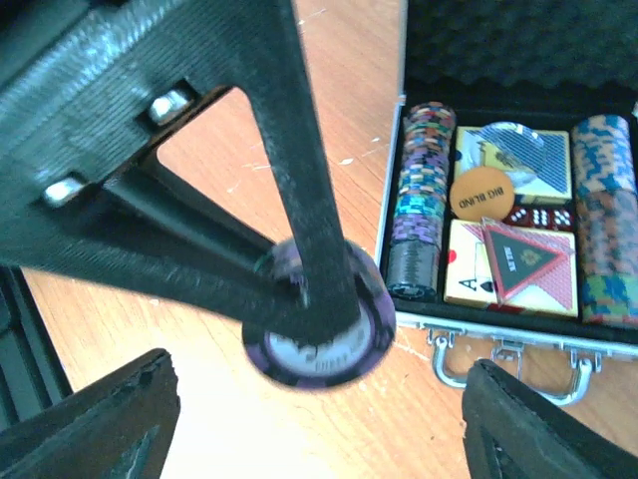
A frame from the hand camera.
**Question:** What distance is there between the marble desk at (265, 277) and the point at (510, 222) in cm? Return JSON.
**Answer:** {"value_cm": null}

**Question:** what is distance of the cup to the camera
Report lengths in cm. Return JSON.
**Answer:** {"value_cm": null}

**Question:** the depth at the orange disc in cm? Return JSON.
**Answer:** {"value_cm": 31.4}

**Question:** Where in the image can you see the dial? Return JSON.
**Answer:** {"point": null}

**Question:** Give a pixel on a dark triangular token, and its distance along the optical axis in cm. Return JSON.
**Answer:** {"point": [523, 262], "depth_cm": 28.8}

